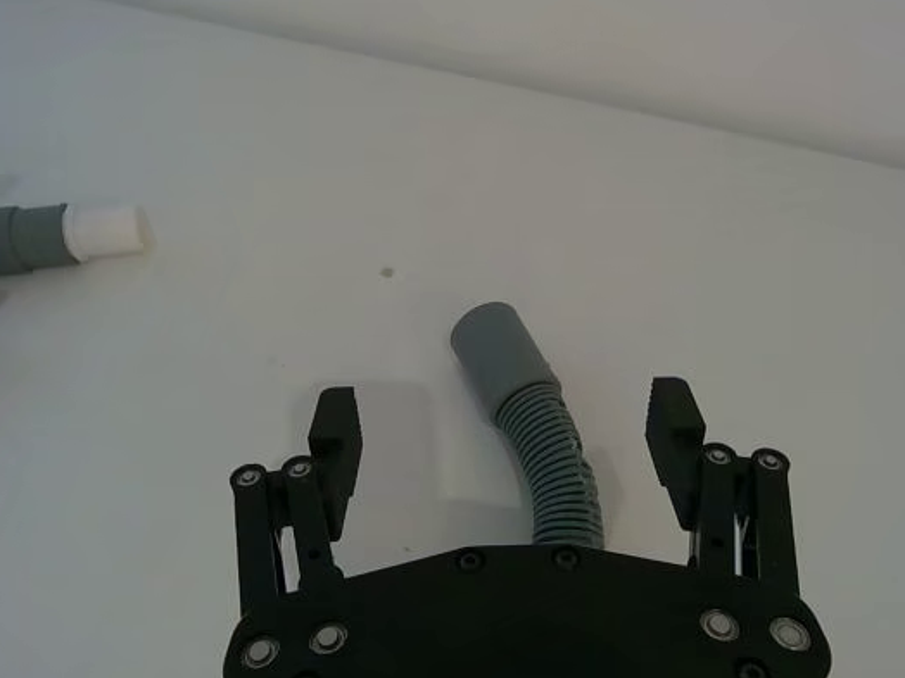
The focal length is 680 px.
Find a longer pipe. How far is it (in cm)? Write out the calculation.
Position in the image: (556, 464)
Endpoints: (507, 440), (571, 413)
Span in pixels = √((571 − 507)² + (440 − 413)²) = 69 px
Actual span ≈ 2.2 cm
Distance from the camera = focal length × actual span / span in pixels = 680 × 2.2 / 69 = 21.7 cm
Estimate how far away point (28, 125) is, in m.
0.341
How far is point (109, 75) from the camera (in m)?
0.371
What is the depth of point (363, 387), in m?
0.241
